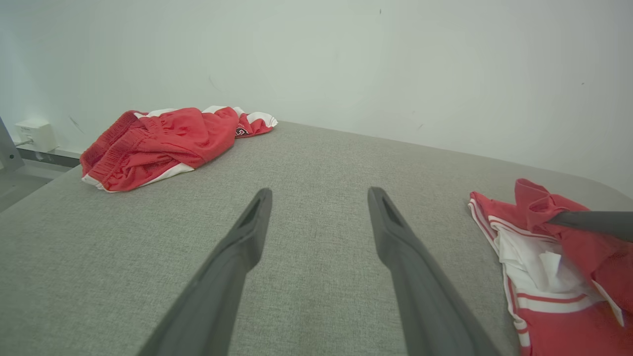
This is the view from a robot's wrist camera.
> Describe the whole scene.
Two gripper fingers point out over a grey surface with a plain pale wall behind it. A crumpled red and white piece of clothing lies at the back left, and more red and white fabric is on the right. A dark grey object reaches in from the right edge over the fabric there.
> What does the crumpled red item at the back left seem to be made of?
It seems to be made of soft fabric.
> I want to know how far point (390, 38) is from the camera. I need it in inches.
Approx. 22 inches
> How far does the garment at (533, 247) lie from the point of view of this shot? I need it in inches.
Approx. 9 inches
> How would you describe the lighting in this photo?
Even, soft and fairly bright
